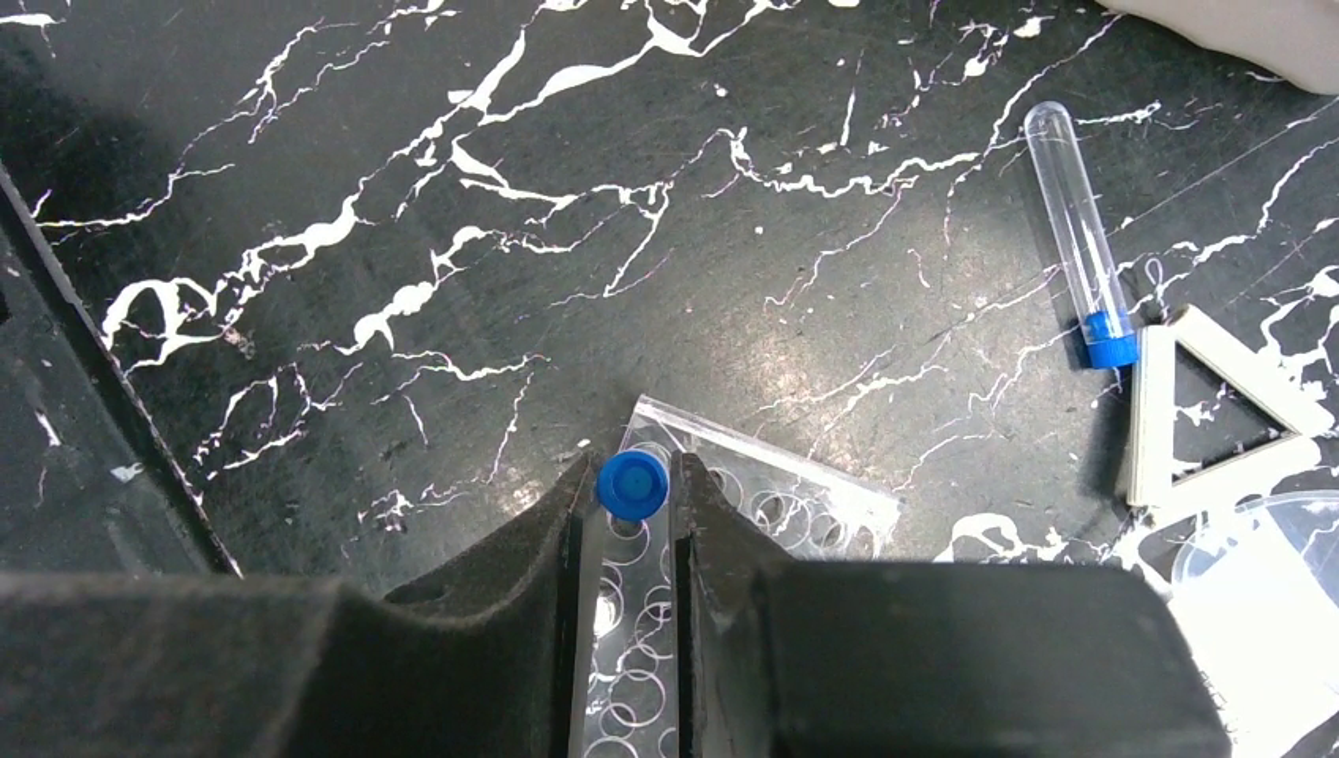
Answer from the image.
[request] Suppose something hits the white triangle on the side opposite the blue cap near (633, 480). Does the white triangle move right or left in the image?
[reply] left
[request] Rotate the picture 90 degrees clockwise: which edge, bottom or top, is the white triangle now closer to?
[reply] bottom
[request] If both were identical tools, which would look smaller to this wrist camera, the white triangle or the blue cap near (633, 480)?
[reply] the white triangle
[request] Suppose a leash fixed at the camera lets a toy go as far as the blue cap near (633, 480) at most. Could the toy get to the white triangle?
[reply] no
